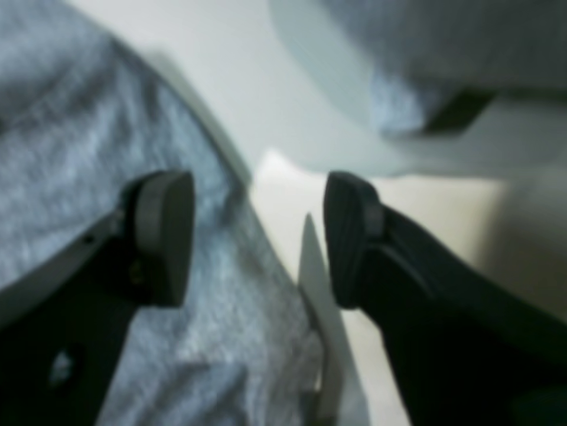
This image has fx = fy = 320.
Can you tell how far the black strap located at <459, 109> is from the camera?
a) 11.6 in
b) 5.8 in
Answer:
b)
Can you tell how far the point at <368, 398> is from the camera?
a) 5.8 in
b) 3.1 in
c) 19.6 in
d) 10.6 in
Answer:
a)
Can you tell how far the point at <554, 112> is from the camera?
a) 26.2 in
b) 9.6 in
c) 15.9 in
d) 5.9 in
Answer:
d)
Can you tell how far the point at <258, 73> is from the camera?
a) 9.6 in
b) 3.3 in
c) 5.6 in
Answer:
c)
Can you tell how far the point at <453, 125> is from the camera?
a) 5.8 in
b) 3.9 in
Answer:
a)
